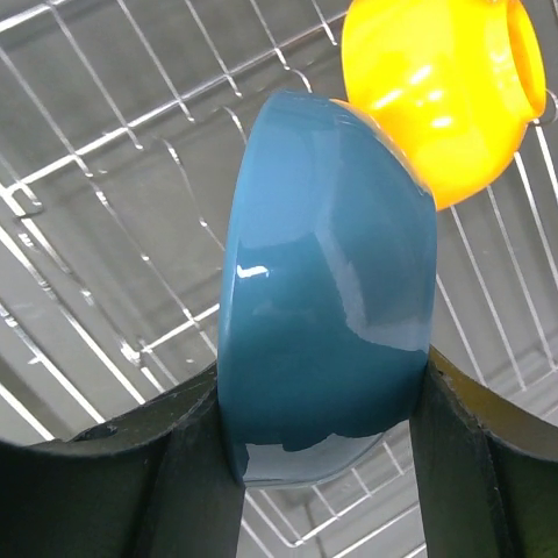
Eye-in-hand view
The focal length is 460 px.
Tell me the distance from the camera to the blue bowl. Tell me briefly. 3.6 inches from the camera.
If you measured the blue bowl with a tape, what would you get along its longest side? Answer in a sentence. My estimate is 3.5 inches.
